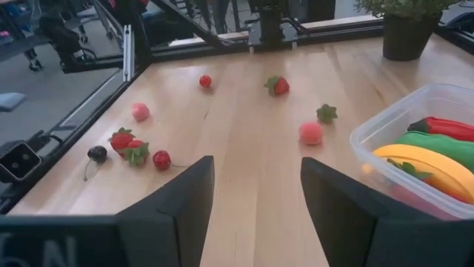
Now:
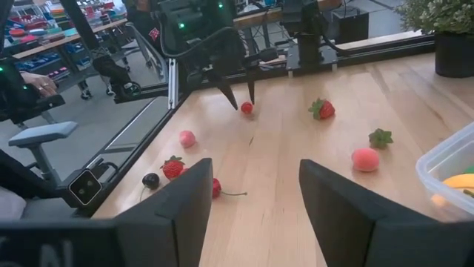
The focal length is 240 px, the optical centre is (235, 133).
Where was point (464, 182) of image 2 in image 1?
[390, 152]
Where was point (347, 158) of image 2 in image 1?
[295, 131]
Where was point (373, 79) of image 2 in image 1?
[329, 59]
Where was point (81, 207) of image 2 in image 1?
[15, 182]
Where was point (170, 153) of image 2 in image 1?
[120, 125]
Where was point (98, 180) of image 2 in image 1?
[37, 153]
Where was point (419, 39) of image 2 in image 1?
[375, 23]
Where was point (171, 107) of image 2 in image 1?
[126, 79]
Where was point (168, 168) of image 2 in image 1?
[116, 140]
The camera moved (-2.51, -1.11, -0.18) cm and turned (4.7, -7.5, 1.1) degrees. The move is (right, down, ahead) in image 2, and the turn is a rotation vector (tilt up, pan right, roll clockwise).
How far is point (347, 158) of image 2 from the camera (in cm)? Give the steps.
Match in image 1: (295, 131)
Lens distortion: small
Corrected for the turn = (295, 131) rotated by (-4.7, 7.5, -1.1) degrees = (330, 150)
Parallax in x = 330 - 347 = -17 px
Pixels from centre = 330 - 235 = 95 px
Depth = (focal length * move right - pixels from centre * move ahead) / parallax = (240 * (-2.51) - 95 * (-0.18)) / (-17) = (-602.4 - (-17.1)) / (-17) = -585.3 / (-17) = 34.4 cm
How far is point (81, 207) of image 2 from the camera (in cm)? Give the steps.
Match in image 1: (15, 182)
Lens distortion: small
Corrected for the turn = (15, 182) rotated by (-4.7, 7.5, -1.1) degrees = (64, 200)
Parallax in x = 64 - 81 = -17 px
Pixels from centre = 64 - 235 = -171 px
Depth = (focal length * move right - pixels from centre * move ahead) / parallax = (240 * (-2.51) - (-171) * (-0.18)) / (-17) = (-602.4 - 30.78) / (-17) = -633.18 / (-17) = 37.2 cm
